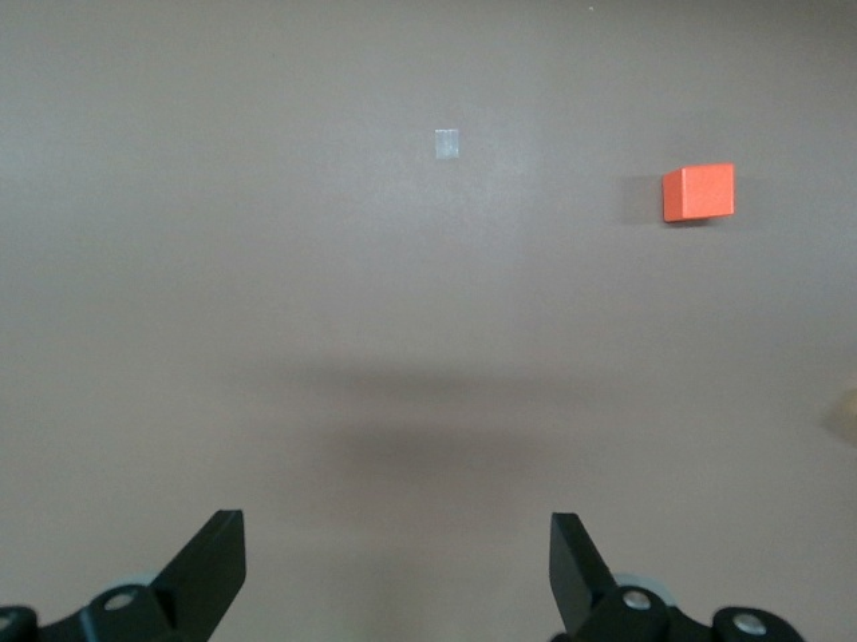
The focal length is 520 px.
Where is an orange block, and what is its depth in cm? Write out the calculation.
Position in the image: (698, 190)
Edge pixels: (697, 167), (701, 218)
Span in the image = sqrt((701 - 697)^2 + (218 - 167)^2) = 51 px
Real span ≈ 5.0 cm
Distance = focal length * real span / span in the image = 520 * 5.0 / 51 = 51.0 cm
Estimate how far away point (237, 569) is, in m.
0.145
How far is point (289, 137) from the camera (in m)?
0.549
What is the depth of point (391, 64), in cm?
53.6
